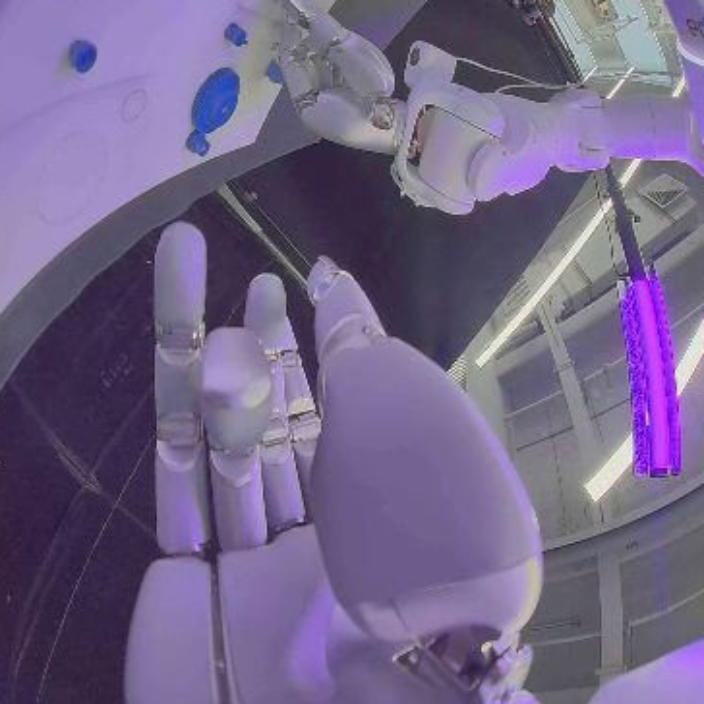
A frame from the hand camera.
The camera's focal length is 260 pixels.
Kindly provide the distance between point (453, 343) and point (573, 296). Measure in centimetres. Approximately 244 cm.
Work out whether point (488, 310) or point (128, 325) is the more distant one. Point (488, 310).
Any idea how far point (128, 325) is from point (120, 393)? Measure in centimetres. It comes to 16 cm.
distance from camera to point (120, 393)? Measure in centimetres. 54 cm.
